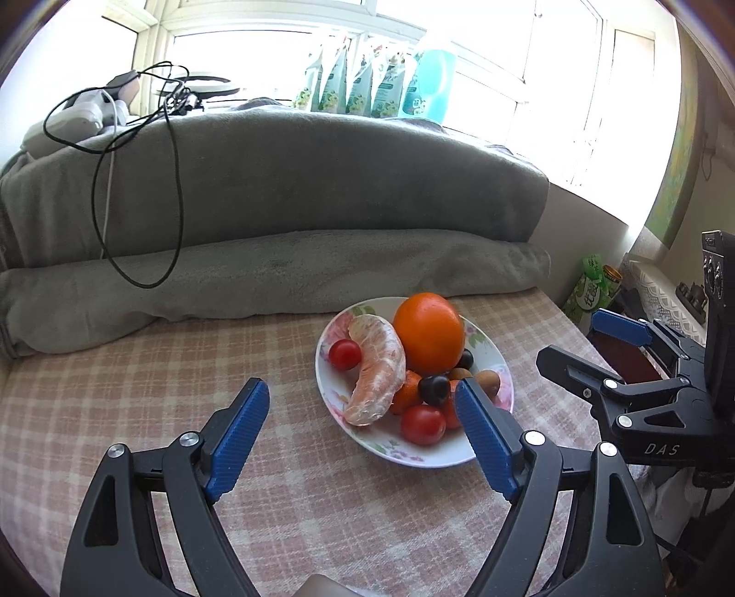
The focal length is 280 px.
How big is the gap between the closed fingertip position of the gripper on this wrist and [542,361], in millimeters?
101

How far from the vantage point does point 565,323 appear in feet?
1.240

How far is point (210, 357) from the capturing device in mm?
234

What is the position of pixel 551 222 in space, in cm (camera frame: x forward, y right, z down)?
(44.3, 36.7, -16.1)

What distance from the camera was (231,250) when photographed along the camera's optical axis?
25.1cm

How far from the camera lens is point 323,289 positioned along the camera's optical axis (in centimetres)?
29.3

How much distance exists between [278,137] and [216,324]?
0.642 ft

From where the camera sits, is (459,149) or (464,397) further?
(459,149)

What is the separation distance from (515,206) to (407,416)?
0.358 m

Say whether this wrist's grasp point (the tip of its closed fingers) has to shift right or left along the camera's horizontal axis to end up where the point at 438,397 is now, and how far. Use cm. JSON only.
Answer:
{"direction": "right", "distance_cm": 5.4}

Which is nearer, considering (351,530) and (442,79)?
(351,530)

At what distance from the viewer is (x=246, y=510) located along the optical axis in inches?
5.65

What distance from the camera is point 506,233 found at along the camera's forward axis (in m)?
0.404

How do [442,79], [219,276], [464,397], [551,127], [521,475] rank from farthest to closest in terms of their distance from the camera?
[551,127] → [442,79] → [219,276] → [464,397] → [521,475]

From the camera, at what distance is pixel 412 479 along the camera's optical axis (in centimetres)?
18.4

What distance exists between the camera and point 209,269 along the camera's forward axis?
23.5 centimetres

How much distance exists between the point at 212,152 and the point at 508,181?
14.77 inches

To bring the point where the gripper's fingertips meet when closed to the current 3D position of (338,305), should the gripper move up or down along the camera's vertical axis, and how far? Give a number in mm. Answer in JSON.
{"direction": "up", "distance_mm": 35}

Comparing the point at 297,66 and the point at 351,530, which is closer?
the point at 351,530

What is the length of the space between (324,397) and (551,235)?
53.7 cm

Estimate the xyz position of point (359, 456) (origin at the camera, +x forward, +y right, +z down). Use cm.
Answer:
(19.4, -0.2, 11.5)

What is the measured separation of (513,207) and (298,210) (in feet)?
1.048

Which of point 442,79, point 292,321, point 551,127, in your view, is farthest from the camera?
point 551,127

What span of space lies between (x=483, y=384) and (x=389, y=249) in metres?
0.180

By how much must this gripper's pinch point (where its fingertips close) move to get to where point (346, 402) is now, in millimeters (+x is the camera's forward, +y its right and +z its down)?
(73, -12, 37)

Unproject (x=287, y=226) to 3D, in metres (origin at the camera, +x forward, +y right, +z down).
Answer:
(0.284, -0.078, -0.083)

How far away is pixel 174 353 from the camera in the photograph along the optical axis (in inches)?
8.90
